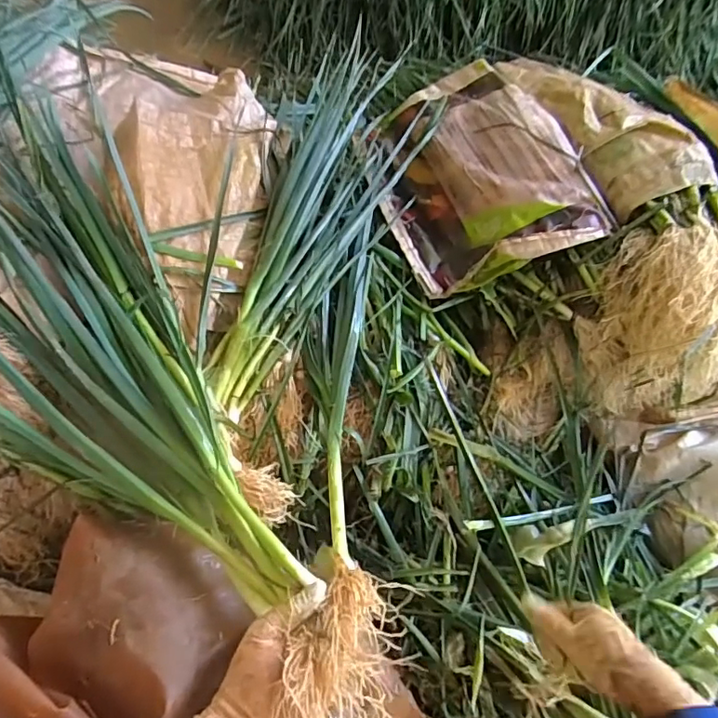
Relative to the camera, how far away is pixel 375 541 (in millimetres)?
724

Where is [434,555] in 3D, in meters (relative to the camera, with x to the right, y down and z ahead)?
(0.100, 0.259, 0.691)

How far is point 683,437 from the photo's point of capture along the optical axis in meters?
0.804

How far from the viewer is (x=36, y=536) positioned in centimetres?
59.7

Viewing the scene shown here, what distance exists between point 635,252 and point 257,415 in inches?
20.11

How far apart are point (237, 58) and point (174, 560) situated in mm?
1229

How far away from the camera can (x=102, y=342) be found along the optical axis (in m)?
0.555

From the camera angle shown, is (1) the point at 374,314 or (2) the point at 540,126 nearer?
(1) the point at 374,314

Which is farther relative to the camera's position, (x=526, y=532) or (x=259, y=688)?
(x=526, y=532)

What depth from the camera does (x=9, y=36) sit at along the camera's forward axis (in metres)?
0.753

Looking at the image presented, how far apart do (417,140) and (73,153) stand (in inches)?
19.33

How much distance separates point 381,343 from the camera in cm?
70.9

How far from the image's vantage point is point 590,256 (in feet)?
2.323

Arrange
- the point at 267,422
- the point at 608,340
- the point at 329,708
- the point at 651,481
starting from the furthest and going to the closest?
the point at 651,481 → the point at 608,340 → the point at 267,422 → the point at 329,708

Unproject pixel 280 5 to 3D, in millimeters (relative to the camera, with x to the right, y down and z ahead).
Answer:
(-187, -843, 1248)

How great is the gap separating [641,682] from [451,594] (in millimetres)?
263

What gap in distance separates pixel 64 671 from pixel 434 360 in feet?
1.687

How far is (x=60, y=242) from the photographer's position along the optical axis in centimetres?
58.1

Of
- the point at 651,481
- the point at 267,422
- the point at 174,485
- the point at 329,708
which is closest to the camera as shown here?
the point at 329,708

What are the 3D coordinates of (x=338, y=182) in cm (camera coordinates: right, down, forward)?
(-3.2, -26.7, 79.5)

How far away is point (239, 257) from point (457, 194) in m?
0.339

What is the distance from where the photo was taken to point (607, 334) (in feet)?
2.208

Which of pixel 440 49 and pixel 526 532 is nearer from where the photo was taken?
pixel 526 532
